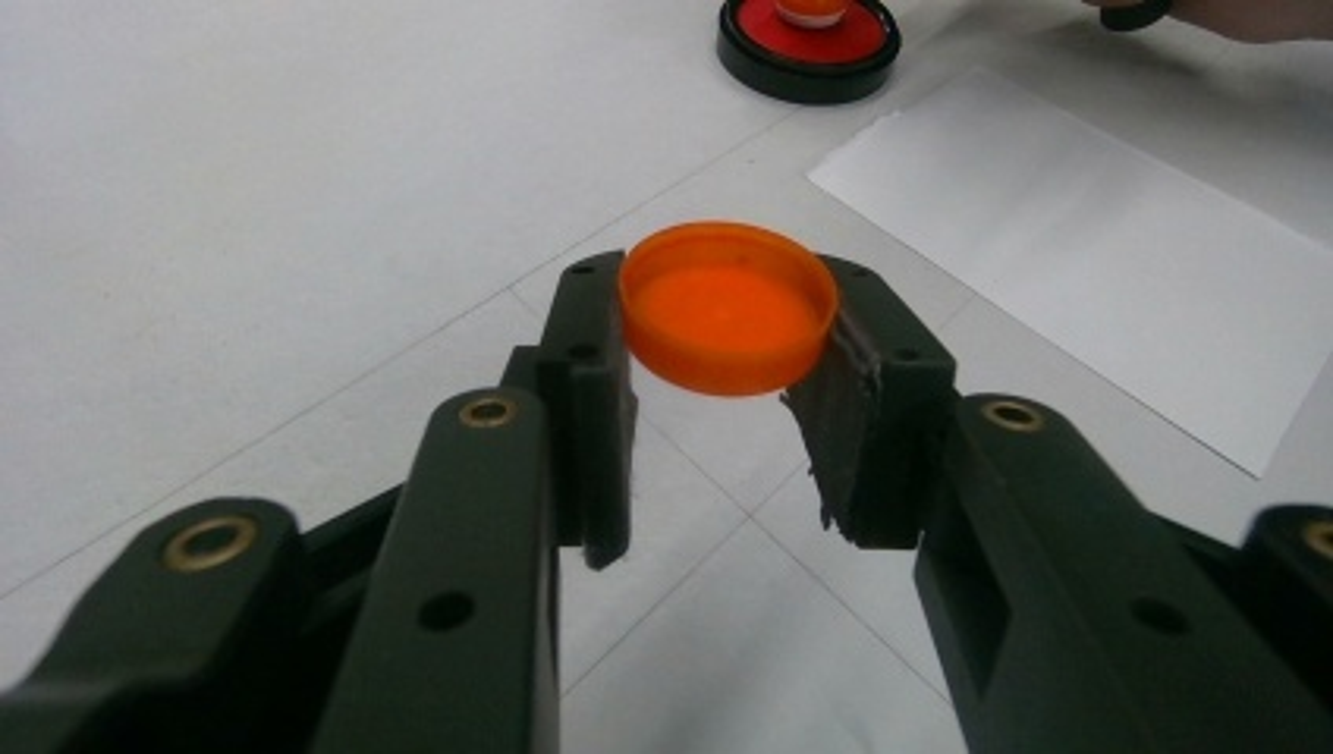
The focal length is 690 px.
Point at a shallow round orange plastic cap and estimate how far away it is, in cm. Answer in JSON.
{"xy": [727, 290], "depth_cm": 10.8}
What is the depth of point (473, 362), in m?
0.177
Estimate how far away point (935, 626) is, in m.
0.081
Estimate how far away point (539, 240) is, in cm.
20.3
